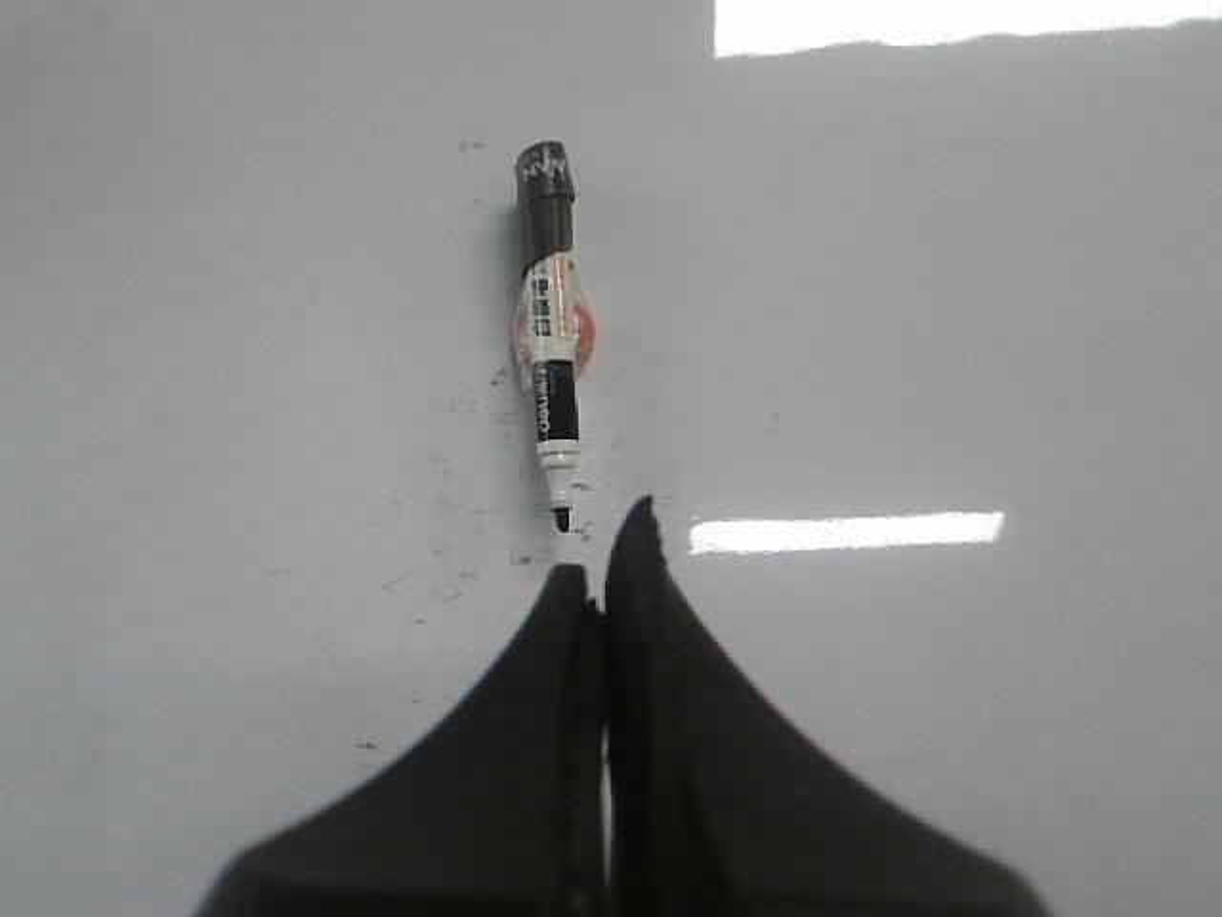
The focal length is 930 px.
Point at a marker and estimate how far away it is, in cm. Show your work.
Location: (554, 325)
Edges: (553, 142), (553, 516)
Span in pixels = 516 - 142 = 374 px
Real span ≈ 13.2 cm
Depth = focal length × real span / span in pixels = 930 × 13.2 / 374 = 32.8 cm
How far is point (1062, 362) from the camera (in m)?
0.34
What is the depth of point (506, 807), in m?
0.07
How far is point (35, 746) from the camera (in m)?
0.32
